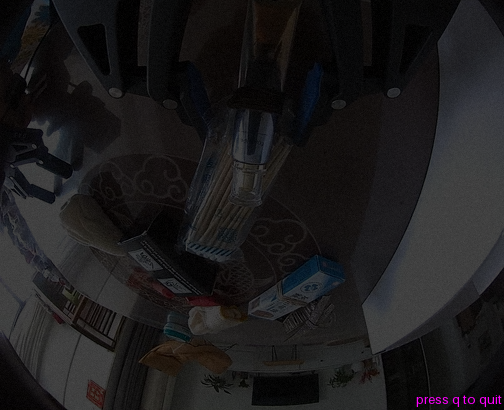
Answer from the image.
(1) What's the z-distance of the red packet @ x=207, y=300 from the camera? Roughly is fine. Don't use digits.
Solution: eight inches
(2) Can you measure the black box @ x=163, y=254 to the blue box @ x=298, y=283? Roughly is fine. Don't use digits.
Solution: five inches
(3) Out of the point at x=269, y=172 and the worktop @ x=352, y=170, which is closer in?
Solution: the point at x=269, y=172
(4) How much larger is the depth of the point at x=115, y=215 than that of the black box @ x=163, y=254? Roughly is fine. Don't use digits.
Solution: one inch
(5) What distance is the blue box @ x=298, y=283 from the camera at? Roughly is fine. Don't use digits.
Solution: seven inches
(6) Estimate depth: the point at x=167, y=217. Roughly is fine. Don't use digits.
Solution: seven inches
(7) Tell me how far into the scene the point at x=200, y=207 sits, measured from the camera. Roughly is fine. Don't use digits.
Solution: five inches
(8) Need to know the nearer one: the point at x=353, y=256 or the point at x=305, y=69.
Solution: the point at x=305, y=69
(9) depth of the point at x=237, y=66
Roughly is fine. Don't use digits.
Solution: four inches
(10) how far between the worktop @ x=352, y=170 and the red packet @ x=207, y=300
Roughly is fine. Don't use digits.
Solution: nine inches
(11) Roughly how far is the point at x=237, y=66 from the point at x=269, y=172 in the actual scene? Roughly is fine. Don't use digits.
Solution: three inches
